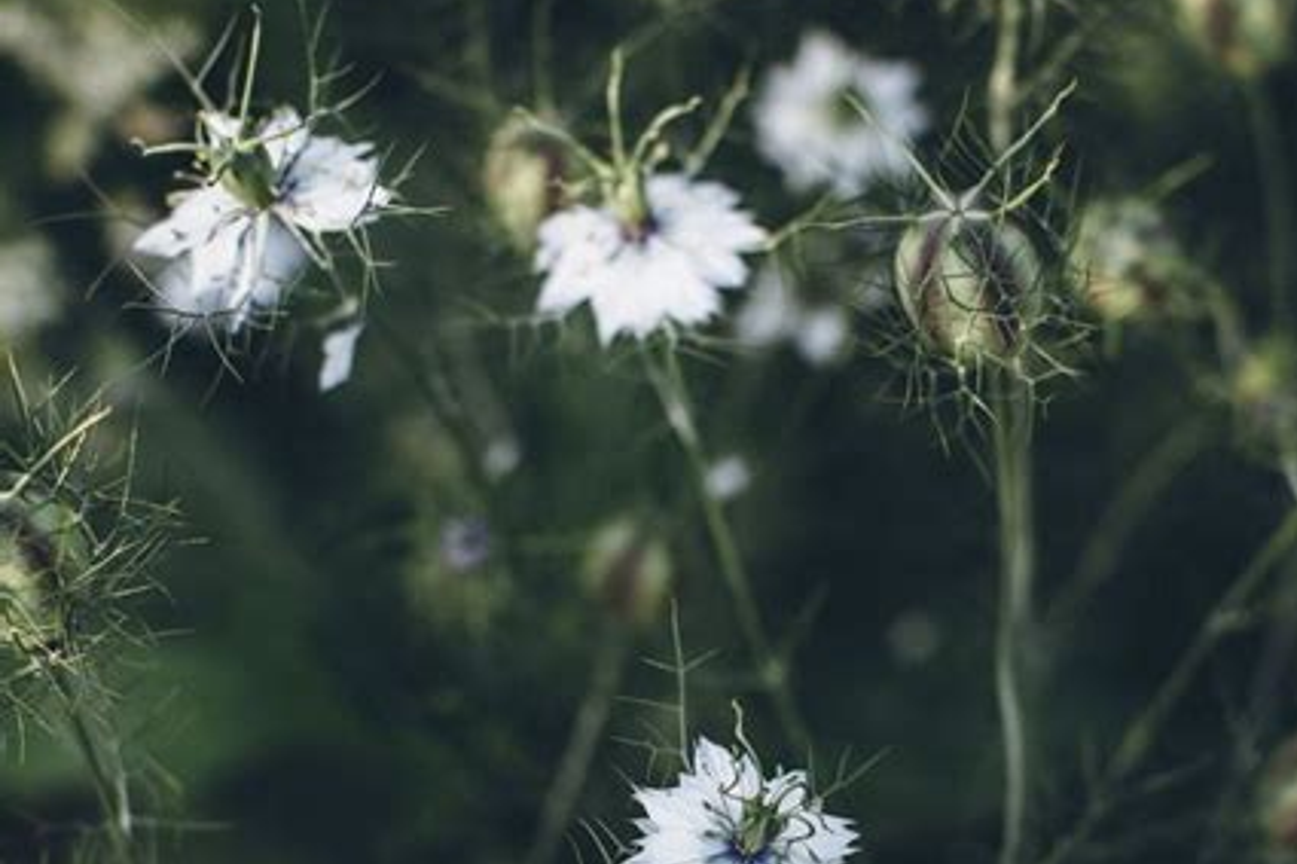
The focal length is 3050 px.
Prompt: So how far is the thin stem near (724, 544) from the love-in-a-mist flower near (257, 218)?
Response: 8.8cm

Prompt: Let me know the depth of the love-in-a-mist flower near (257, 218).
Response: 41.1cm

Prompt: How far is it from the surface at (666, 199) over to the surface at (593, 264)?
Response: 1.8cm

